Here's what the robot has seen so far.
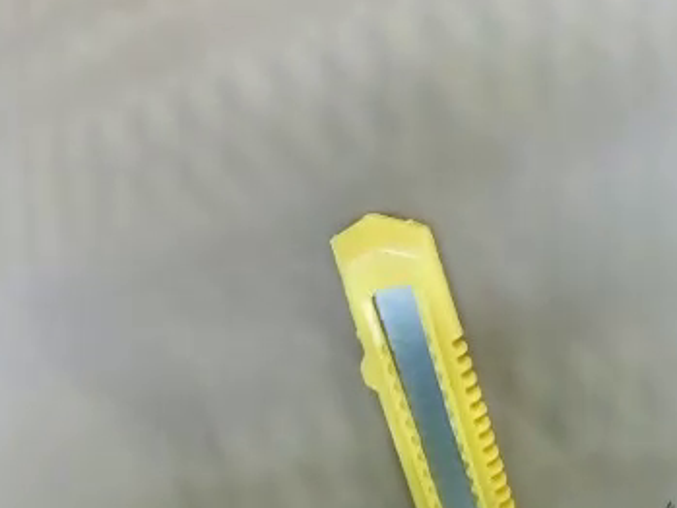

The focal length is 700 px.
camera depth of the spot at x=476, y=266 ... 16.0 centimeters
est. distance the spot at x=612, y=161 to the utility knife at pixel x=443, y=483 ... 8.6 centimeters
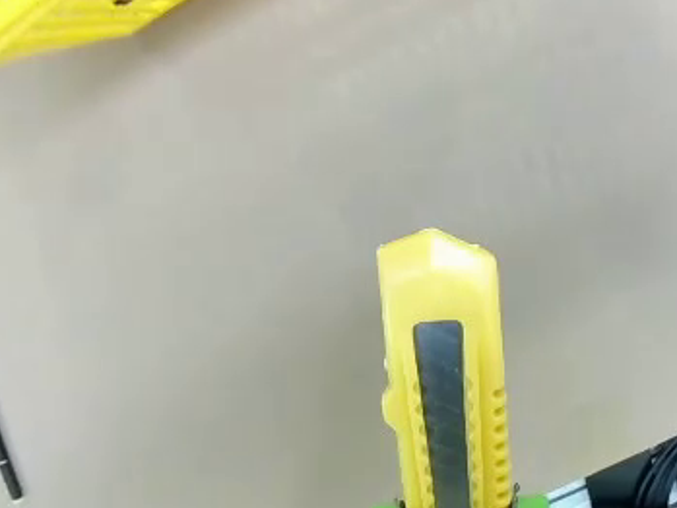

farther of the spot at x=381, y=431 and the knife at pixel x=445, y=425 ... the spot at x=381, y=431
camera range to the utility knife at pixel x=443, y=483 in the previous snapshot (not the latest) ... 16.1 centimeters
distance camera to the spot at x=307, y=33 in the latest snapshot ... 37.8 centimeters
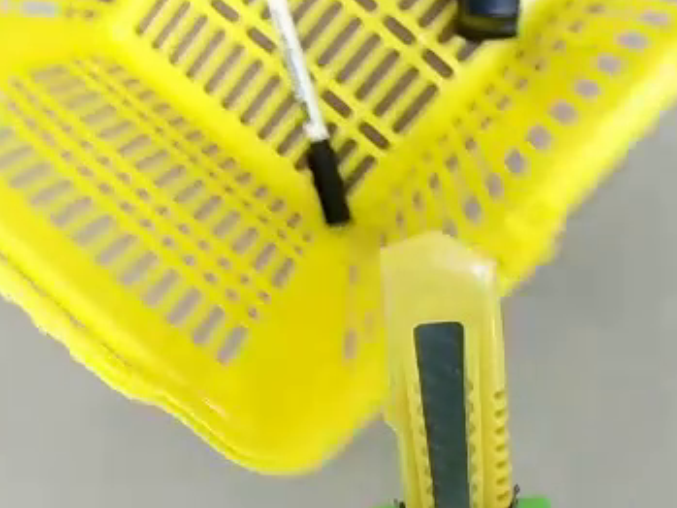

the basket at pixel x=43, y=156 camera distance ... 28.4 centimeters
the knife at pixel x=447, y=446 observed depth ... 13.3 centimeters
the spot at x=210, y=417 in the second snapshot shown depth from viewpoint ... 43.5 centimeters
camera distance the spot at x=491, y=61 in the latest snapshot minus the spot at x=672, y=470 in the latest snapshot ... -6.5 centimeters
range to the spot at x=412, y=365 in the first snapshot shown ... 15.8 centimeters
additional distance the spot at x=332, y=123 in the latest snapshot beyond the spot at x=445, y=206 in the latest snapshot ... 11.4 centimeters
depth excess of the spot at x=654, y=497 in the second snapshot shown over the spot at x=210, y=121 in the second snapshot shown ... 13.3 centimeters
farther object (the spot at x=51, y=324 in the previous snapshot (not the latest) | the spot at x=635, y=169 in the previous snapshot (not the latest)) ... the spot at x=51, y=324 in the previous snapshot (not the latest)
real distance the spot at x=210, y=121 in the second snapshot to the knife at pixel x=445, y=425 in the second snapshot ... 30.0 centimeters
